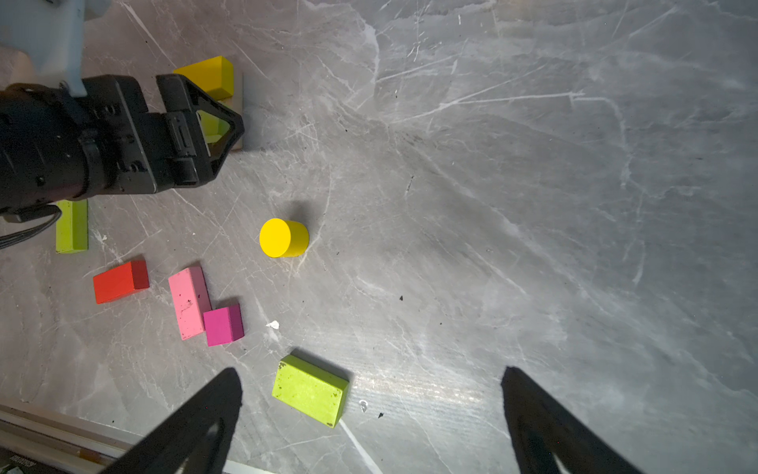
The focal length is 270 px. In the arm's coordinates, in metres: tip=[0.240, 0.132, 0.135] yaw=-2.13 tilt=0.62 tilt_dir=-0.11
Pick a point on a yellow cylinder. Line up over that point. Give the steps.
Yellow cylinder: pixel (285, 237)
Spot straight below the gripper: (414, 310)
Gap right in the picture ~ -0.098 m
Gap up in the picture ~ 0.054 m
Picture right, in the arm's axes = (cos(yaw), sin(yaw)) = (cos(-2.13), sin(-2.13)) = (-0.531, -0.848)
Picture up, in the arm's axes = (-sin(yaw), cos(yaw)) = (0.848, -0.531)
Move = gap right * picture right + gap up * picture up = -0.098 * (-0.531, -0.848) + 0.054 * (0.848, -0.531) = (0.098, 0.054) m
New position = tip + move = (0.240, 0.132) + (0.098, 0.054) = (0.338, 0.186) m
Length of the move = sqrt(0.098**2 + 0.054**2) = 0.112 m
Lined up before moving (within 0.02 m)? 0.112 >= 0.02, so no
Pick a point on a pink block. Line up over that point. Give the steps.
Pink block: pixel (188, 282)
Spot straight below the gripper: (414, 310)
Gap right in the picture ~ -0.216 m
Gap up in the picture ~ 0.017 m
Picture right, in the arm's axes = (cos(yaw), sin(yaw)) = (cos(-2.13), sin(-2.13)) = (-0.531, -0.848)
Picture up, in the arm's axes = (-sin(yaw), cos(yaw)) = (0.848, -0.531)
Move = gap right * picture right + gap up * picture up = -0.216 * (-0.531, -0.848) + 0.017 * (0.848, -0.531) = (0.129, 0.174) m
New position = tip + move = (0.240, 0.132) + (0.129, 0.174) = (0.369, 0.306) m
Length of the move = sqrt(0.129**2 + 0.174**2) = 0.217 m
Lined up before moving (within 0.02 m)? 0.217 >= 0.02, so no
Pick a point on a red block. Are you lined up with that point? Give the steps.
Red block: pixel (124, 280)
Spot straight below the gripper: (414, 310)
Gap right in the picture ~ -0.303 m
Gap up in the picture ~ 0.017 m
Picture right, in the arm's axes = (cos(yaw), sin(yaw)) = (cos(-2.13), sin(-2.13)) = (-0.531, -0.848)
Picture up, in the arm's axes = (-sin(yaw), cos(yaw)) = (0.848, -0.531)
Move = gap right * picture right + gap up * picture up = -0.303 * (-0.531, -0.848) + 0.017 * (0.848, -0.531) = (0.175, 0.248) m
New position = tip + move = (0.240, 0.132) + (0.175, 0.248) = (0.415, 0.380) m
Length of the move = sqrt(0.175**2 + 0.248**2) = 0.304 m
Lined up (within 0.02 m)? 0.304 >= 0.02, so no
